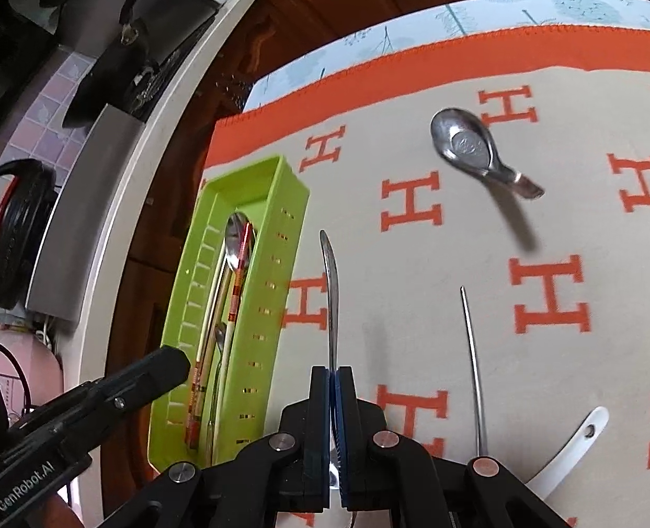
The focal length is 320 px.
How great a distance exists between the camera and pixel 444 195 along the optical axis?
209mm

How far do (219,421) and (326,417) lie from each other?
0.147m

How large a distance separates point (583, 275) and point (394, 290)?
122 millimetres

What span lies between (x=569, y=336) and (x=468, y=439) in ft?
0.263

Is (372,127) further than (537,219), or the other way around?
(372,127)

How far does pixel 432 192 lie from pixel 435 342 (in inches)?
4.09

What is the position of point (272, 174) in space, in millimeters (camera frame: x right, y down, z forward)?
(-47, -81, 281)

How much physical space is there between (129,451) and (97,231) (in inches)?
13.10

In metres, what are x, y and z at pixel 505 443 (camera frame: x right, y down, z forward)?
(0.098, 0.094, 0.134)

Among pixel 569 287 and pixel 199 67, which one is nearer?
pixel 569 287

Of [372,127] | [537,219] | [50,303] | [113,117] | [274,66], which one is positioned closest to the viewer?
[537,219]

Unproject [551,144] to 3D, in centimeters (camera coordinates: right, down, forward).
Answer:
(15.4, -8.8, 17.2)

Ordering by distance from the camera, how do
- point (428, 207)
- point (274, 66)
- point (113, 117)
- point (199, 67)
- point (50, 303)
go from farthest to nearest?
point (274, 66), point (199, 67), point (113, 117), point (50, 303), point (428, 207)

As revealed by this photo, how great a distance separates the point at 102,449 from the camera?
0.316 meters

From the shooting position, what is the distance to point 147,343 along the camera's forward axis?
1.361 ft

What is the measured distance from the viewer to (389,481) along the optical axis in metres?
0.064

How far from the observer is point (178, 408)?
10.79 inches

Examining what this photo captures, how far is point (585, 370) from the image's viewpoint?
0.122m

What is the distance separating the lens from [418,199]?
220mm

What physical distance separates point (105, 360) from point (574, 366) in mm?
479

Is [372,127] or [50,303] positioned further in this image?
[50,303]

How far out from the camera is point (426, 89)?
251 millimetres

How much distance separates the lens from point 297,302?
0.252 metres
